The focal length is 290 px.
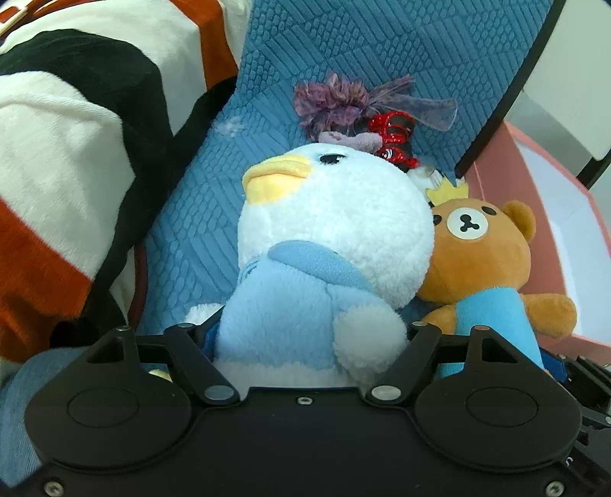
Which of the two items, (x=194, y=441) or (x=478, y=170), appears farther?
(x=478, y=170)

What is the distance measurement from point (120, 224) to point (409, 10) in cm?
36.9

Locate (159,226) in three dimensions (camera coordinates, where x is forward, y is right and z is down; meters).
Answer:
(0.250, -0.140, -0.014)

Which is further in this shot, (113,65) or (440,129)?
(440,129)

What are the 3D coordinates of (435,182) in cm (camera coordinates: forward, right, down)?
(30.6, 15.3, -7.0)

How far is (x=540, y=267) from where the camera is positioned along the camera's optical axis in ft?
0.69

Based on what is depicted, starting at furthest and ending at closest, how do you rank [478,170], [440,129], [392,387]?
[478,170] → [440,129] → [392,387]

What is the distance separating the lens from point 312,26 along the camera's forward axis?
0.28 m

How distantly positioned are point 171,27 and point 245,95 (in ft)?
0.50

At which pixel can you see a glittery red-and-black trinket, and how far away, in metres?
(395, 139), 0.320 metres

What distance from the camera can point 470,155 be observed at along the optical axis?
369 millimetres

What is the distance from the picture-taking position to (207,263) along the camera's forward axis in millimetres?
243

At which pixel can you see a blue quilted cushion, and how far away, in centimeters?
[343, 50], 29.7 centimeters

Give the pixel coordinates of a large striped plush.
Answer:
(68, 161)

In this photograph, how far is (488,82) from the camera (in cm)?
27.0

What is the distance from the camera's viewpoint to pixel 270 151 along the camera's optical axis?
32.9 centimetres

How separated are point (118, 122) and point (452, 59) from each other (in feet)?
1.21

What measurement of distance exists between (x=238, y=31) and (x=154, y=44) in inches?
7.89

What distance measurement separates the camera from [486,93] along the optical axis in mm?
283

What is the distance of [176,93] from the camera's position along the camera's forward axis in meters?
0.25

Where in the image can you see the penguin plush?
(325, 237)
